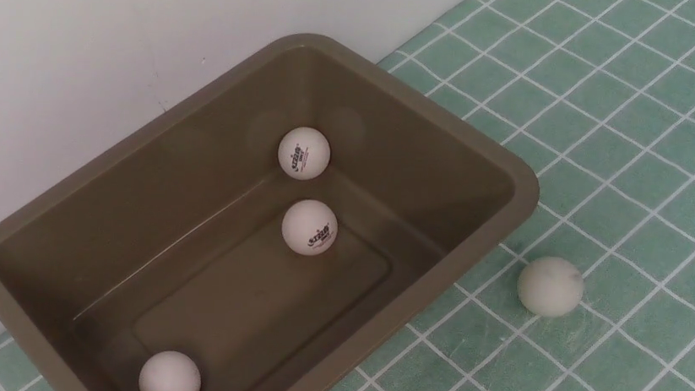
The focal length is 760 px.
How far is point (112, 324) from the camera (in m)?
0.553
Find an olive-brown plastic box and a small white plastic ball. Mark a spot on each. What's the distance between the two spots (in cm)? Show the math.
Olive-brown plastic box: pixel (139, 265), depth ≈ 57.4 cm
Small white plastic ball: pixel (304, 145), depth ≈ 57.8 cm
Offset in the image plane ≈ 15.4 cm
Depth offset = 57.8 - 57.4 = 0.4 cm
Straight-line distance = sqrt(offset in the image plane^2 + depth offset^2) = sqrt(15.4^2 + 0.4^2) = 15.4 cm
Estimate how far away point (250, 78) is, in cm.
53.8
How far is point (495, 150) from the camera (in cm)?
48.5
